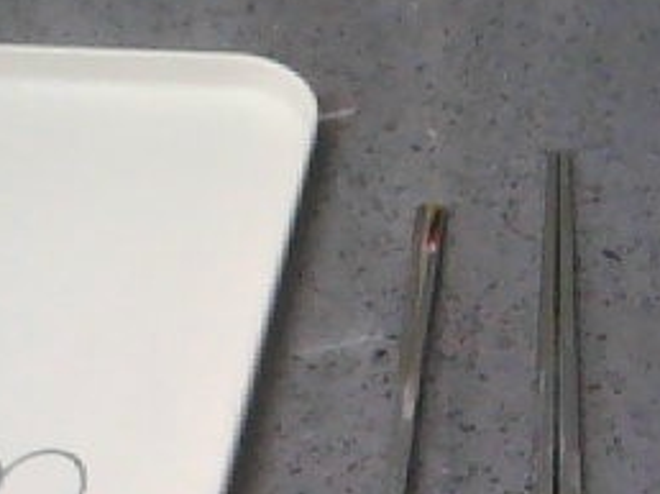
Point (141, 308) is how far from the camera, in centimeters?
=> 37.1cm
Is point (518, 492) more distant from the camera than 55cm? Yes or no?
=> no
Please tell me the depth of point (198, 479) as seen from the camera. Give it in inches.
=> 12.8in
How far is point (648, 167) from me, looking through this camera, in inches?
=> 15.6in
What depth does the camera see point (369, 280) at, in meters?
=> 0.372m
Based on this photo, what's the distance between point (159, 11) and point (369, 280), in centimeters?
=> 16.1cm
